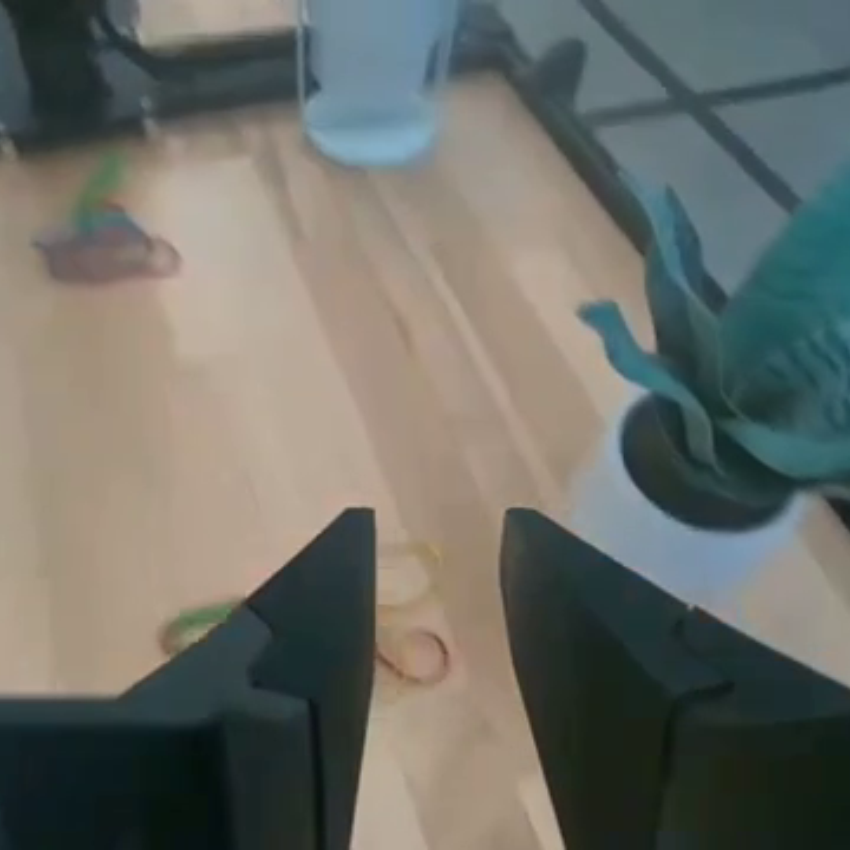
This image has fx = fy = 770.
In this image, is the white plant pot at (697, 563) less than 500 millimeters from the tips of the fingers? Answer: yep
